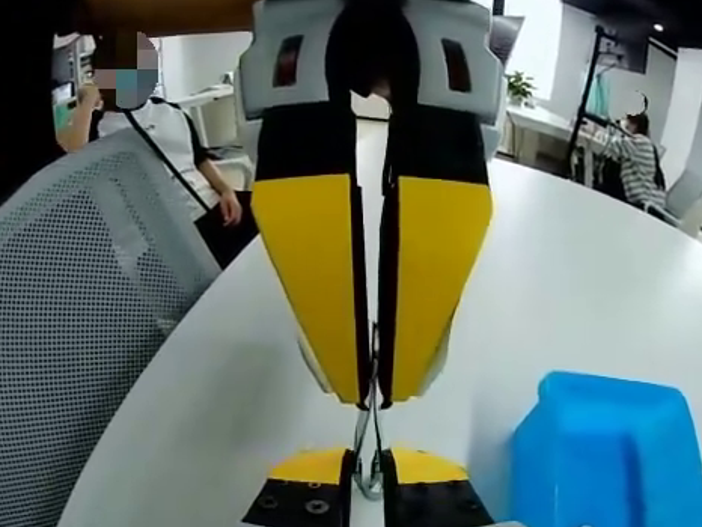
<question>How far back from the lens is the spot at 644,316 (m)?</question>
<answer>0.233 m</answer>
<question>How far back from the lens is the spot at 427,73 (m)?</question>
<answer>0.073 m</answer>
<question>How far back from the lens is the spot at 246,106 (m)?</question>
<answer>0.071 m</answer>
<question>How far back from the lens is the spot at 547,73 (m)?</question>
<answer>2.830 m</answer>
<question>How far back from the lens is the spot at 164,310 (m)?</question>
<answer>0.235 m</answer>
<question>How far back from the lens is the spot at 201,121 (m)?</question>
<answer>2.409 m</answer>
